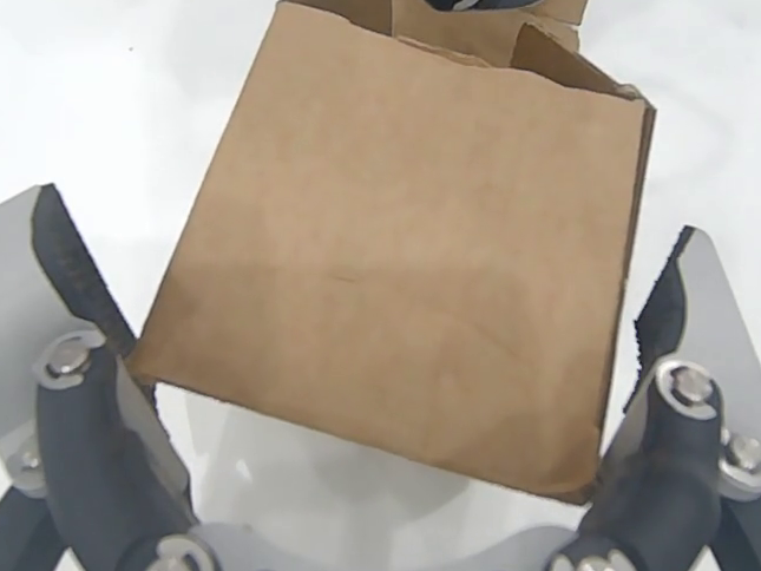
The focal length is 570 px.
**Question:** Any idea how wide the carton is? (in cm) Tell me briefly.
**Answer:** To grasp the carton, the gripper must open about 7.9 cm.

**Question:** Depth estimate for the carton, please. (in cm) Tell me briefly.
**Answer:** From where the picture was taken, the carton is about 10.3 cm away.

